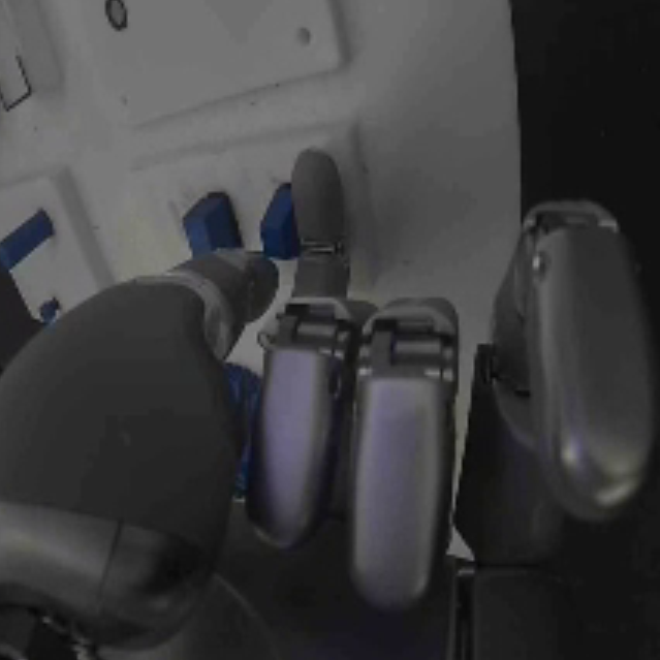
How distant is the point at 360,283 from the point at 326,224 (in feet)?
0.12

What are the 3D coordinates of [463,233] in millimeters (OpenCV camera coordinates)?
(47, -26, 146)

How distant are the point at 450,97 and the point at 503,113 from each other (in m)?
0.02

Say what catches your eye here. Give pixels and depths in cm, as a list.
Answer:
- short blue peg [218,224]: 16.4 cm

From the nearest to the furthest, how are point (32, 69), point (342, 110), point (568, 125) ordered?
point (568, 125) → point (342, 110) → point (32, 69)

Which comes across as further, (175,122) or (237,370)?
(237,370)

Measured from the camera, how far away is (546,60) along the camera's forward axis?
110 mm

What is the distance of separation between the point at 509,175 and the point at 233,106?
10.3cm

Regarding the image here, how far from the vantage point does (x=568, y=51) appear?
4.18 inches

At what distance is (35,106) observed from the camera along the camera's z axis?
7.97 inches

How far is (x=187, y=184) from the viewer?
6.77 inches

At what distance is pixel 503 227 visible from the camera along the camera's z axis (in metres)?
0.14

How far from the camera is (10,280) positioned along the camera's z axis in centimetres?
37.3

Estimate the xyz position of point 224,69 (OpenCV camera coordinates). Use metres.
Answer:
(-0.036, -0.075, 0.137)

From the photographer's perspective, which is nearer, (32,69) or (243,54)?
(243,54)

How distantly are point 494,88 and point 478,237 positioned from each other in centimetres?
4.2

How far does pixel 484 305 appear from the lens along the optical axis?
0.516 ft

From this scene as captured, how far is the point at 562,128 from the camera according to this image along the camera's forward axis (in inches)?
4.66
